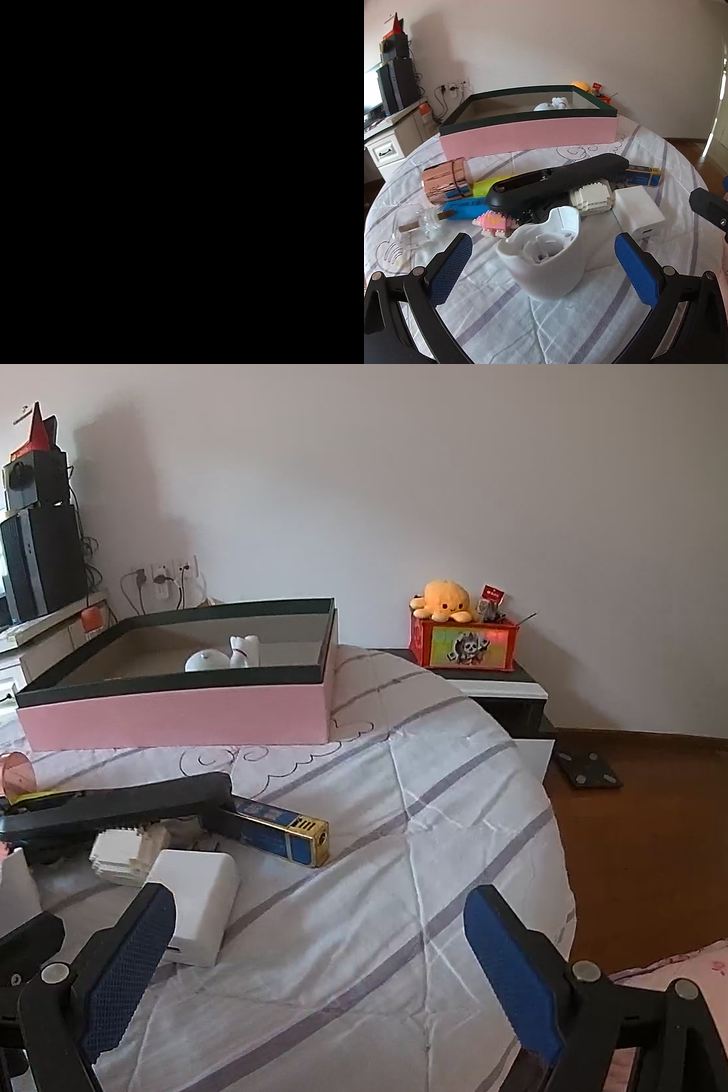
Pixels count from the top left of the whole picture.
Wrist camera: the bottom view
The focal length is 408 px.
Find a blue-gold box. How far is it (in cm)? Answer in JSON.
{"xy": [282, 828], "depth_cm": 19.4}
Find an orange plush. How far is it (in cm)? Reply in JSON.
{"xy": [447, 601], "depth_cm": 108.1}
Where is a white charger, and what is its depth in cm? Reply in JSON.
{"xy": [197, 904], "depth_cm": 16.1}
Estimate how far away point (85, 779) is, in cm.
27.1
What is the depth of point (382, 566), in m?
1.206
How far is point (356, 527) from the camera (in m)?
1.132
